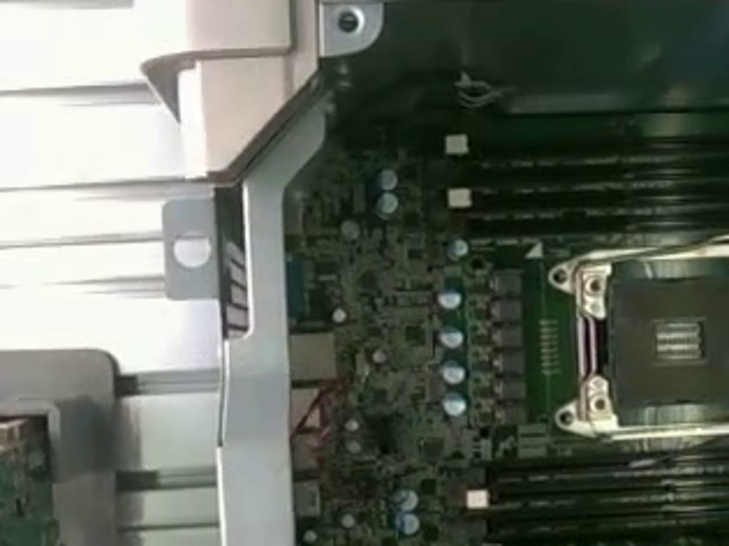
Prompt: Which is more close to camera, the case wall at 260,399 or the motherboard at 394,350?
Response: The case wall.

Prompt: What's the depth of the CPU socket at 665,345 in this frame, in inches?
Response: About 14.2 in.

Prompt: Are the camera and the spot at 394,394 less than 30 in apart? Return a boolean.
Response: True

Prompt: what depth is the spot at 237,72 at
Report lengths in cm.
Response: About 21.7 cm.

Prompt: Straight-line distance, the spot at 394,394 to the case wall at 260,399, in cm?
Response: About 14.5 cm.

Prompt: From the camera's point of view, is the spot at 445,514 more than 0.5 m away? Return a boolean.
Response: False

